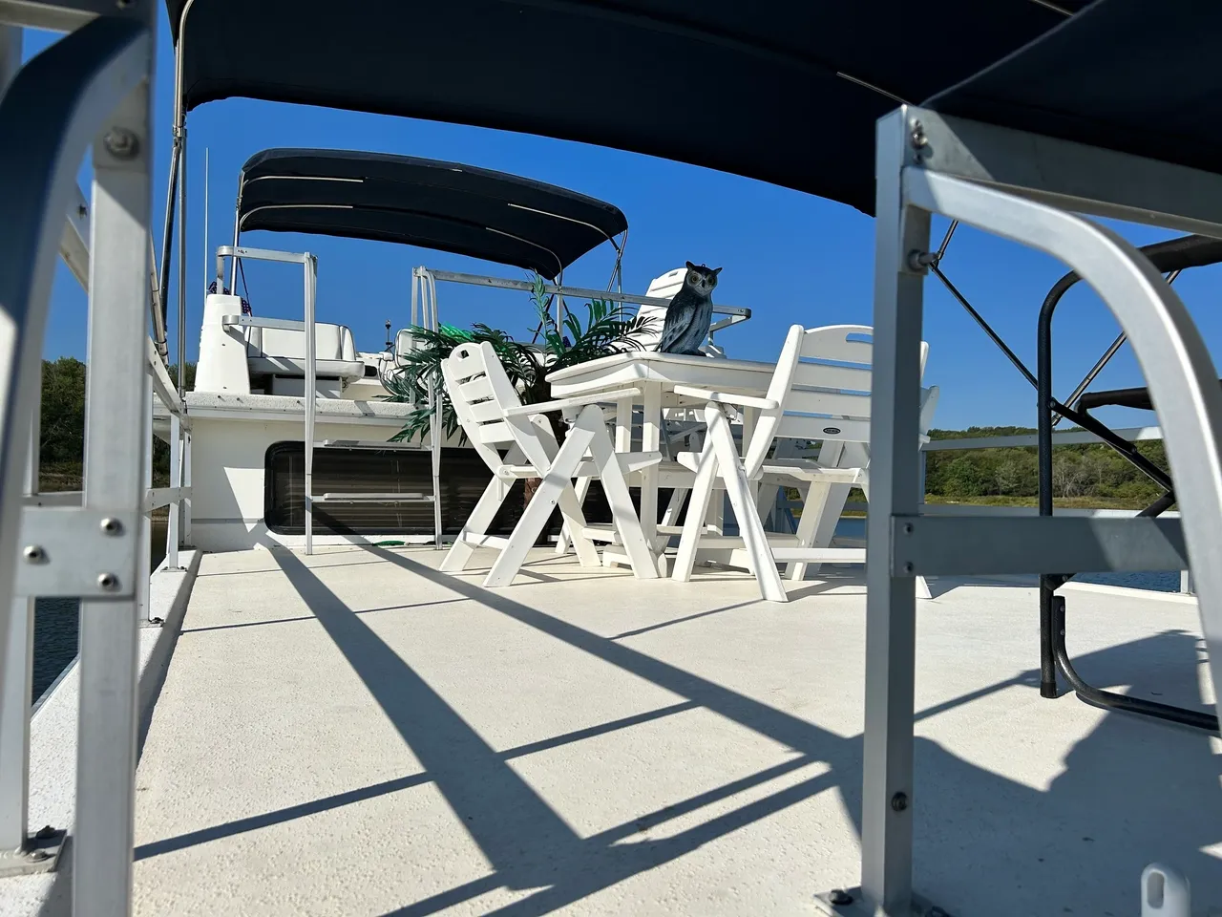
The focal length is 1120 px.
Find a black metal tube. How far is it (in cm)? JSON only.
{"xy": [1046, 468], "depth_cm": 235.5}
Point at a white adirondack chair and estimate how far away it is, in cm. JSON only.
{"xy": [790, 418], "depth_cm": 372.1}
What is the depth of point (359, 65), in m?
3.872
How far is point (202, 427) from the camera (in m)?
5.338
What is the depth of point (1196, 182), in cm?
171.4
